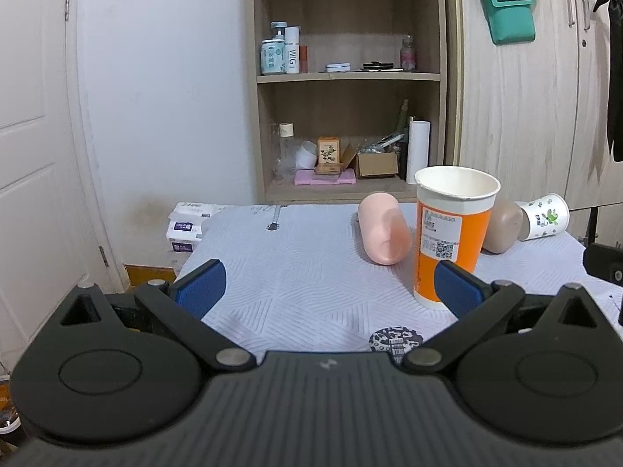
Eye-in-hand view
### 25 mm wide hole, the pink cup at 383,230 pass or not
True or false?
false

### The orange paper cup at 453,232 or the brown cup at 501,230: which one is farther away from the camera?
brown cup

